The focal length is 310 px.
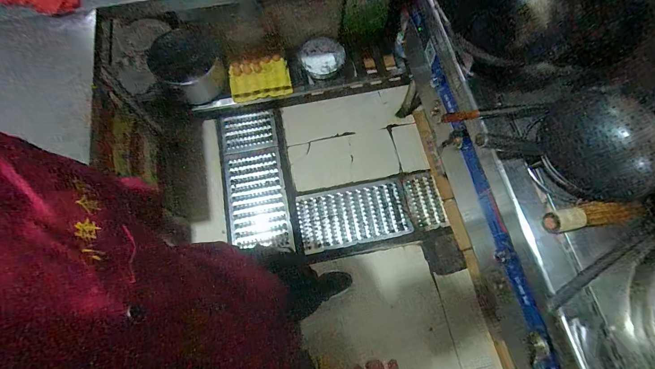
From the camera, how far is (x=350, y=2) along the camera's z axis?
1.364m

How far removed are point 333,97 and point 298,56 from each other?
0.286 meters

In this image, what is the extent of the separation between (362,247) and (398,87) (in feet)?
2.806

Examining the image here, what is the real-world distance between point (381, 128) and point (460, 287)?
877mm

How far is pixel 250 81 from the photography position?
1497mm

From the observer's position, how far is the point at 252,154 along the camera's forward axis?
1633 millimetres

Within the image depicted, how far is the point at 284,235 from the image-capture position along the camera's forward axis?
149.1 cm

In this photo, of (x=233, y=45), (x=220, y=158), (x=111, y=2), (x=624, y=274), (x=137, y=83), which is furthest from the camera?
(x=220, y=158)

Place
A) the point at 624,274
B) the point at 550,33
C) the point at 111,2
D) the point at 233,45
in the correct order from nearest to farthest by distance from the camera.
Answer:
the point at 624,274 → the point at 550,33 → the point at 111,2 → the point at 233,45

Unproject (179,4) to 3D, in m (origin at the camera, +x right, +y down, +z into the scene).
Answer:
(-0.503, -0.611, 1.064)

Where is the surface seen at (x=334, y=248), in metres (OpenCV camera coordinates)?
(0.033, 0.301, 1.470)

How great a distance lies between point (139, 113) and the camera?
1236mm

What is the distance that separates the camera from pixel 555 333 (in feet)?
2.812

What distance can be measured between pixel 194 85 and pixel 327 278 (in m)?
1.040

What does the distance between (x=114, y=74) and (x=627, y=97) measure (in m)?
1.674

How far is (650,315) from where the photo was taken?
0.739 m

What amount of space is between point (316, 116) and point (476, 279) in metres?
1.113

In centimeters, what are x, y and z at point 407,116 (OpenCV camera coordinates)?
(42.6, -36.0, 166.0)

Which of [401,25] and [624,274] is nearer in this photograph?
[624,274]

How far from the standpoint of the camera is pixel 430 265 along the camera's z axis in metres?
1.530

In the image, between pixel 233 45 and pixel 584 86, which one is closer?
pixel 584 86

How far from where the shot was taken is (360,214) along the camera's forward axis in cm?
152.8

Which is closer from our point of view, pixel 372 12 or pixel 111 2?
pixel 111 2
